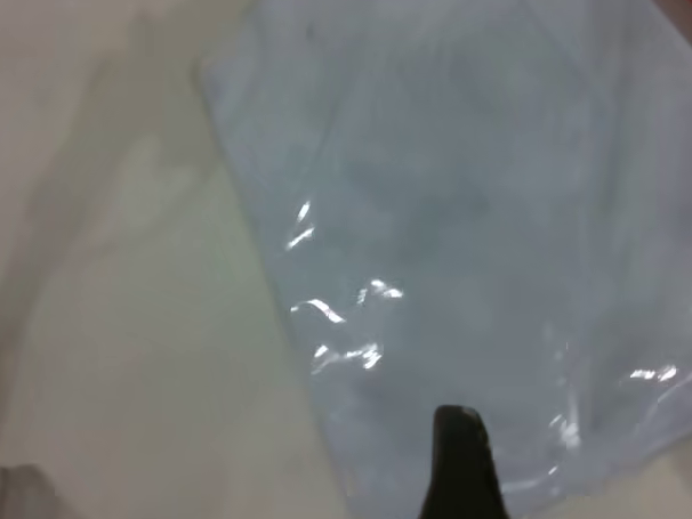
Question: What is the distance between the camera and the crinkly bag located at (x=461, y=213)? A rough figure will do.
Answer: 290 mm

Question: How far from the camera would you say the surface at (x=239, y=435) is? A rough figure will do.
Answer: 352 mm

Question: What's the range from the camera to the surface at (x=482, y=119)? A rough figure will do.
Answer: 292 mm

